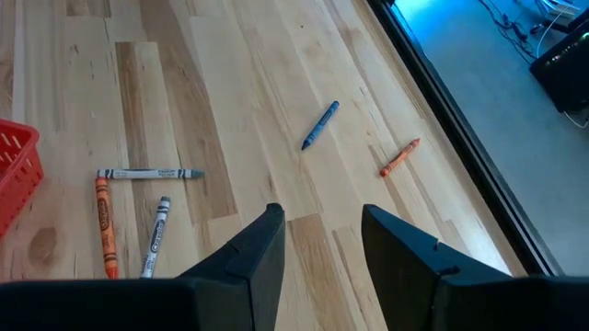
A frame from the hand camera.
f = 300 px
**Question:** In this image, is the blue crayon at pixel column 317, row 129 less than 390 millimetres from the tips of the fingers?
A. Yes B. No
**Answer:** A. Yes

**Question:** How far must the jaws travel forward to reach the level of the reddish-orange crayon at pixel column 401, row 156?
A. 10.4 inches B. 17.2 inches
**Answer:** A. 10.4 inches

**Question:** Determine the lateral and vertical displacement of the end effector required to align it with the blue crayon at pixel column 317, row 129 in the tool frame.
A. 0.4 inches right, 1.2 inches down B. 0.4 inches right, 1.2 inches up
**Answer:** A. 0.4 inches right, 1.2 inches down

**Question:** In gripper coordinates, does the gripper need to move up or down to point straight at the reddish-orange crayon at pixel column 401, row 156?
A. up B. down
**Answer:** B. down

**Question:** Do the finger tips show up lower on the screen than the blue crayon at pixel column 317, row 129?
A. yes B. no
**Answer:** A. yes

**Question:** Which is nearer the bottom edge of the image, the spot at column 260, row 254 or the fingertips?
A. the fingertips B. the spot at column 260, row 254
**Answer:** B. the spot at column 260, row 254

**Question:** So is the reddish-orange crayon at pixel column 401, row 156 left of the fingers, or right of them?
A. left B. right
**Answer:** B. right

